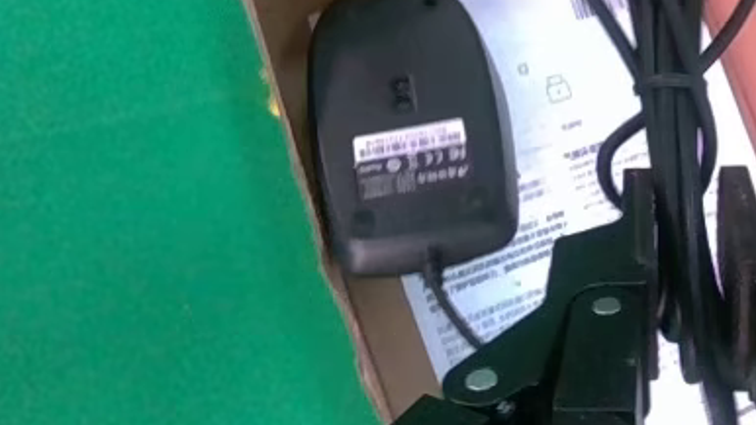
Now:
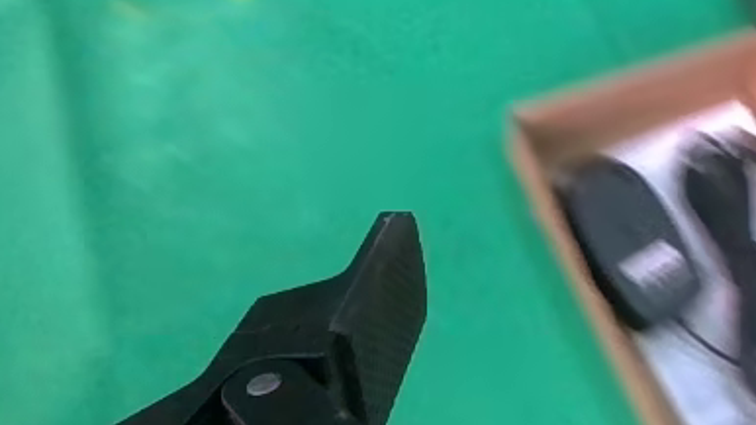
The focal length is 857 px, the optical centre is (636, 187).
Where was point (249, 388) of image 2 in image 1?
on the gripper
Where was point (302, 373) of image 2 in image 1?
on the gripper
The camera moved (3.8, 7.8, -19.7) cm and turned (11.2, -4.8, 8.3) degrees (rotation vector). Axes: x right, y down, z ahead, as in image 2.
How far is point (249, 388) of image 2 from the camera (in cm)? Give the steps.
In image 1: it moves with the camera, so can't triangulate
Depth by eye: about 9.8 cm
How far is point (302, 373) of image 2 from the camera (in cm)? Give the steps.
In image 1: it moves with the camera, so can't triangulate
Depth by eye: about 10.1 cm
